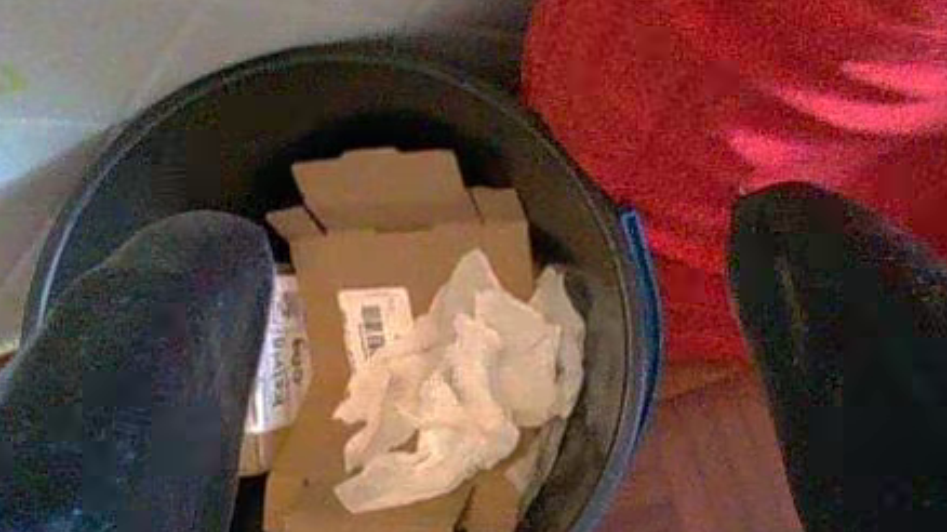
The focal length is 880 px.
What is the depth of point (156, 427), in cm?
6.5
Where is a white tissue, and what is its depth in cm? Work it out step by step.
Position in the image: (485, 368)
Opposite edges: (351, 511), (563, 286)
Apparent size = sqrt((563 - 351)^2 + (511 - 286)^2) = 309 px
True size ≈ 17.9 cm
Distance = focal length * true size / apparent size = 880 * 17.9 / 309 = 51.0 cm
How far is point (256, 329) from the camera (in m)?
0.091
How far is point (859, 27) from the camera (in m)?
0.223
